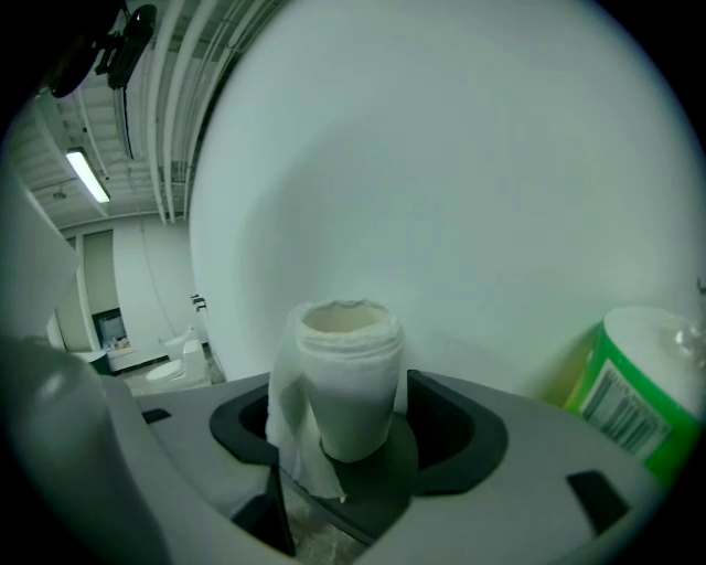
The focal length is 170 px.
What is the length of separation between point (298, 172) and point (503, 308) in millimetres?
191

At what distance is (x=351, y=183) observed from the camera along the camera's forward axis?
0.109m

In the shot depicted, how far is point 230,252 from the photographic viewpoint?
1.029ft

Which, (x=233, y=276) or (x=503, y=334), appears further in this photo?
(x=233, y=276)

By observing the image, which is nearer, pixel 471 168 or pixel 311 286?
pixel 471 168

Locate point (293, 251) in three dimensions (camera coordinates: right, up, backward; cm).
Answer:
(-6.1, 3.4, -16.5)

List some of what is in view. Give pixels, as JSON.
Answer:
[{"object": "toilet paper roll", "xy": [346, 375]}, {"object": "ceiling strip light", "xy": [85, 177]}]

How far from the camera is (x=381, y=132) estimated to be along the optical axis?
0.283ft

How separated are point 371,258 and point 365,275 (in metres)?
0.013

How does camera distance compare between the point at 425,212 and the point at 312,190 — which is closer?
the point at 425,212

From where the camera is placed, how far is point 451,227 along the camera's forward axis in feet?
0.258

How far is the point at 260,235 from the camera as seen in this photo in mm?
207

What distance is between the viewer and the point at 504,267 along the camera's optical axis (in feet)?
0.217

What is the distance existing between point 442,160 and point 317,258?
118mm

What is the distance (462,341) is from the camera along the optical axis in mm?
86

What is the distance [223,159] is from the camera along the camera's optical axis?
0.292m

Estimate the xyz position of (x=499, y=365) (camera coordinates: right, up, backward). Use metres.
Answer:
(0.086, -0.048, -0.073)

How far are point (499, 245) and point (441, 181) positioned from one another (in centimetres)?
4.5
